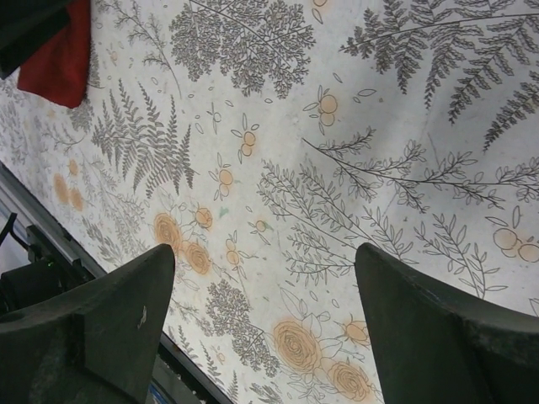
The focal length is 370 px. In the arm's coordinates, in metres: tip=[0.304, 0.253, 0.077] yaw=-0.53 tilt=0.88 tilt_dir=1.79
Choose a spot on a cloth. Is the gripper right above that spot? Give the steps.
Cloth: at (53, 71)
Going straight down, the gripper lands at: (347, 210)
Gap right in the image ≈ -0.298 m
Gap up in the image ≈ 0.089 m
Image right, in the arm's axes = (cos(yaw), sin(yaw)) = (cos(-0.53), sin(-0.53)) = (0.863, -0.506)
Image up, in the arm's axes = (-sin(yaw), cos(yaw)) = (0.506, 0.863)
Move = gap right × image right + gap up × image up = -0.298 × (0.863, -0.506) + 0.089 × (0.506, 0.863) = (-0.212, 0.228) m
Target = tip + move = (0.304, 0.253) + (-0.212, 0.228) = (0.092, 0.481) m
Distance to move = √((-0.212)² + 0.228²) = 0.311 m
Lined up (within 0.02 m)? 0.311 ≥ 0.02, so no
